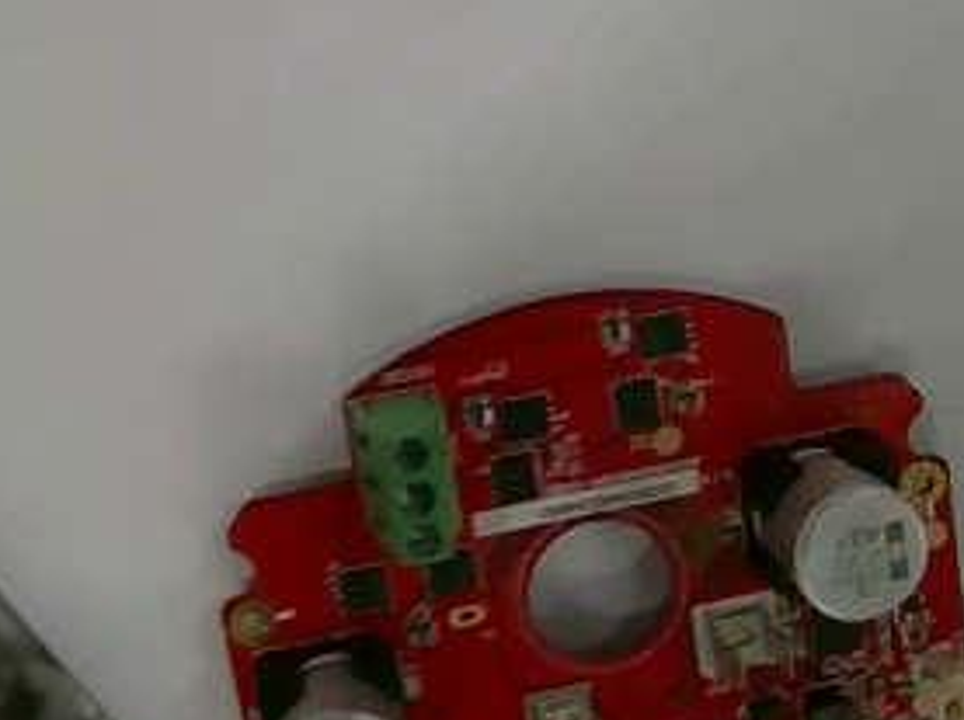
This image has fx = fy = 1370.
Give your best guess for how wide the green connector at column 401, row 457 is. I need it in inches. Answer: 0.4
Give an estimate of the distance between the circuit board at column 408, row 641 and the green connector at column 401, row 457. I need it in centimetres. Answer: 2.5
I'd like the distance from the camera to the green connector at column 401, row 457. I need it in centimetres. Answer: 15.6
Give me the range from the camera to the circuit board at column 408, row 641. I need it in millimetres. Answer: 164
